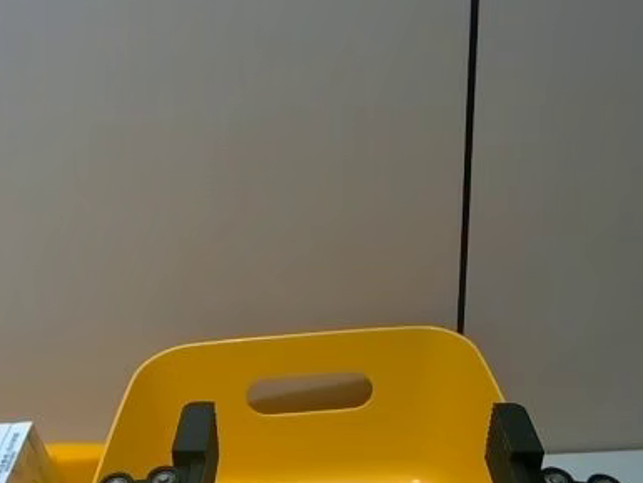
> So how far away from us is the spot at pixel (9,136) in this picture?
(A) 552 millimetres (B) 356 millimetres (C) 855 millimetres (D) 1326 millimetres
(B) 356 millimetres
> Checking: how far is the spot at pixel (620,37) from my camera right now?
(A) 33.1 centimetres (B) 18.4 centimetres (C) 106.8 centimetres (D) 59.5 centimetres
(A) 33.1 centimetres
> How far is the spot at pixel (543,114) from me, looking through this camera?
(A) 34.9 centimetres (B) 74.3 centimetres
(A) 34.9 centimetres
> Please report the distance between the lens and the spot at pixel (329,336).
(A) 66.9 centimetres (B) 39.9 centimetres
(B) 39.9 centimetres
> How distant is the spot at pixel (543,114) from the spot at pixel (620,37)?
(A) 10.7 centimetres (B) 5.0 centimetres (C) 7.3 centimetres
(B) 5.0 centimetres
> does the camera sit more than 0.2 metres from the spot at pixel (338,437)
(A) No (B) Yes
(B) Yes
